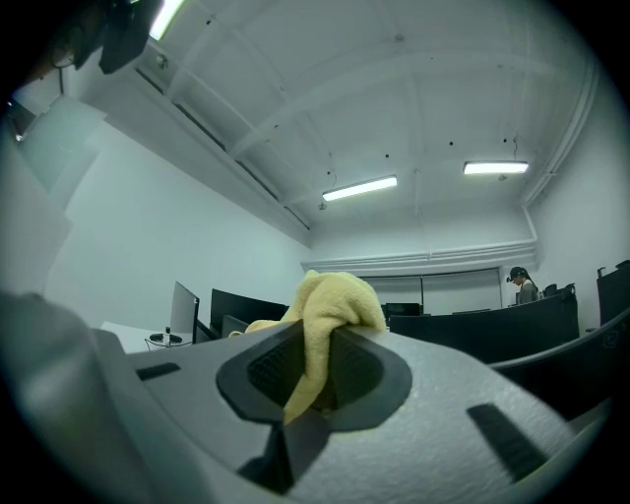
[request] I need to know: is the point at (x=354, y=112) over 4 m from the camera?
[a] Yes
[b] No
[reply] [b]
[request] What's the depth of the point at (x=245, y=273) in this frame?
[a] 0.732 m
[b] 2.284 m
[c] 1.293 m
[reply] [b]
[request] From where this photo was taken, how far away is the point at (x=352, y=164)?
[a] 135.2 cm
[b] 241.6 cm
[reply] [b]
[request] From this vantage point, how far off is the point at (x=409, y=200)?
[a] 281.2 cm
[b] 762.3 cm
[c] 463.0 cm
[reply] [a]
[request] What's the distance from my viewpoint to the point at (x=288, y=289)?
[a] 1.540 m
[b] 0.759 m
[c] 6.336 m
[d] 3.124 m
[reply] [d]
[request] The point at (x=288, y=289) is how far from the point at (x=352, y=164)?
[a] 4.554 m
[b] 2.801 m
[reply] [b]
